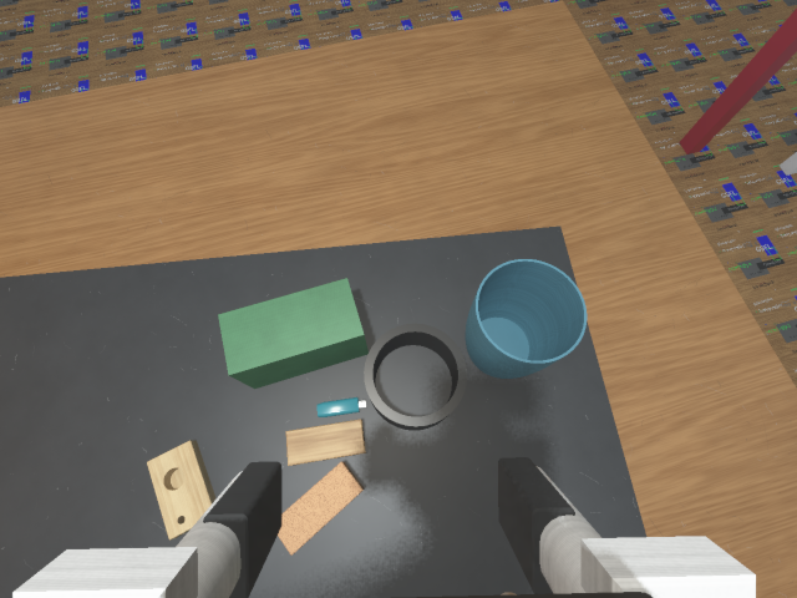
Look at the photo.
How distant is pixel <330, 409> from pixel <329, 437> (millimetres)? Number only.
28
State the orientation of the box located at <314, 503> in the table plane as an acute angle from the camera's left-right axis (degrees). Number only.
41
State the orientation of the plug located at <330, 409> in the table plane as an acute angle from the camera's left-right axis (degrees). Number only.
8
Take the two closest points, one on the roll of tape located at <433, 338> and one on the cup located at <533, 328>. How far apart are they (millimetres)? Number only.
8
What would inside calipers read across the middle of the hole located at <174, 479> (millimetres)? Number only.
19
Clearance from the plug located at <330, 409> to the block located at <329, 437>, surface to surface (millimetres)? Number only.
8
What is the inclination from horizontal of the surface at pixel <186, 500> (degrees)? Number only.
0
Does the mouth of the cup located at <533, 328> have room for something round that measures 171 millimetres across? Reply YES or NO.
NO
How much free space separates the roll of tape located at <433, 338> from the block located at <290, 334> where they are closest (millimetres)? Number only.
7
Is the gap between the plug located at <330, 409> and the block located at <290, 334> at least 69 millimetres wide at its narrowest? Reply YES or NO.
NO
